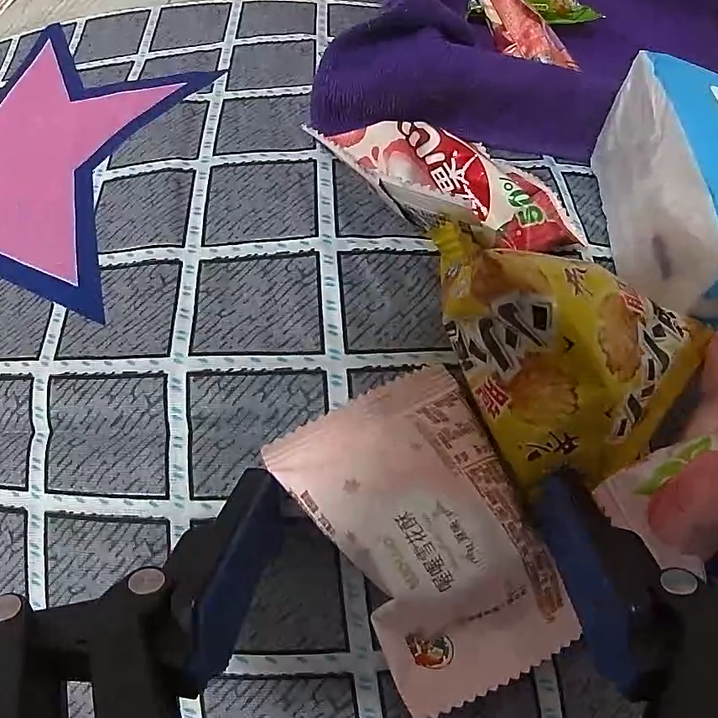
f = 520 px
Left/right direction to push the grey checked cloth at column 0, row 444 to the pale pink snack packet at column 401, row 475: right.
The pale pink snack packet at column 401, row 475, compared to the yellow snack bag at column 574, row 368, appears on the left side in the image.
